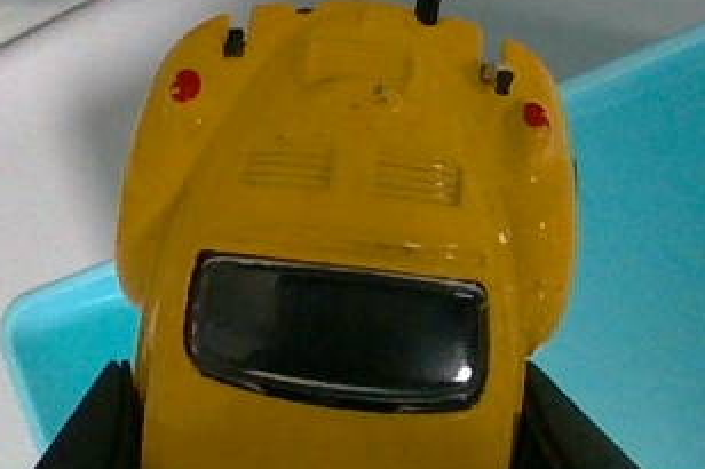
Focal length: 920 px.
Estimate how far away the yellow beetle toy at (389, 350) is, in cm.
8.4
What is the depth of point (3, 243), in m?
0.396
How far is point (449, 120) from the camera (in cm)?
8.7
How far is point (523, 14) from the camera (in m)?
0.306
